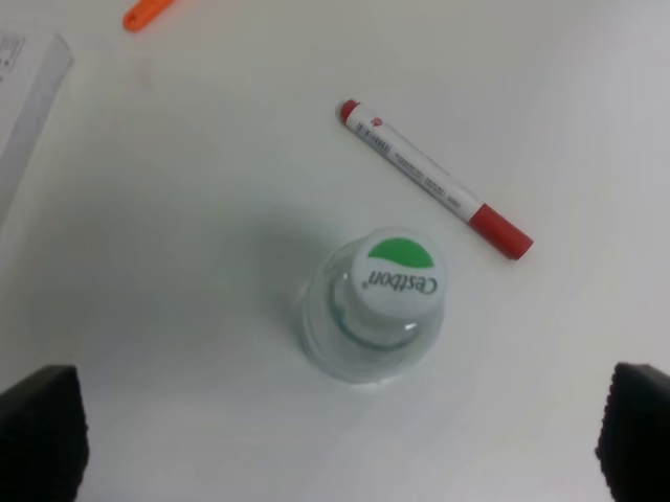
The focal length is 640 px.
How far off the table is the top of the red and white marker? 0.6 inches
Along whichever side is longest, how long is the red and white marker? 5.7 inches
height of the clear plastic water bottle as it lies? 7.0 inches
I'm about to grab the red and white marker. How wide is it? 0.6 inches
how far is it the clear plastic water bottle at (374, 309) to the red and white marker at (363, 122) 8.6 inches
